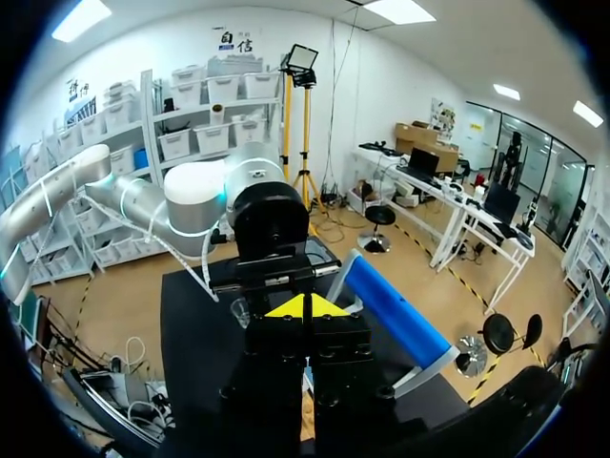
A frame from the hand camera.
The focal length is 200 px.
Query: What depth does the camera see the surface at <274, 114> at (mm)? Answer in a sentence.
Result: The camera is separated from the surface at <274, 114> by 1870 millimeters.
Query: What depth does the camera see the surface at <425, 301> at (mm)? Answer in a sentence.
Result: The camera is separated from the surface at <425, 301> by 1415 millimeters.
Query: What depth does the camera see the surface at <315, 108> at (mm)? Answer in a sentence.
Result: The camera is separated from the surface at <315, 108> by 2179 millimeters.
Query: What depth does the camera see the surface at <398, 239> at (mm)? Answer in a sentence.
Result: The camera is separated from the surface at <398, 239> by 2156 millimeters.
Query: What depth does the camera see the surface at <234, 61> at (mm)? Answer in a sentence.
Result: The camera is separated from the surface at <234, 61> by 1488 millimeters.
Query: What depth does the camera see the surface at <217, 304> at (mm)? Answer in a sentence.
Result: The camera is separated from the surface at <217, 304> by 565 millimeters.
